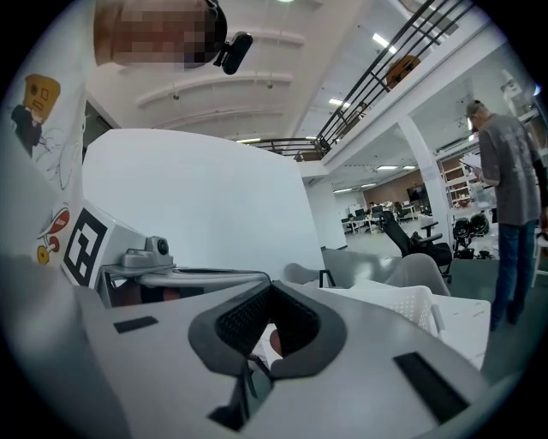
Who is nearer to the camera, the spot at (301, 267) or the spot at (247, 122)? spot at (301, 267)
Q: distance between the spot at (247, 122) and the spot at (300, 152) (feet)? 10.5
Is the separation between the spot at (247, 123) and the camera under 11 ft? No.
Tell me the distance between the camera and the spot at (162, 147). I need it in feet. 3.9
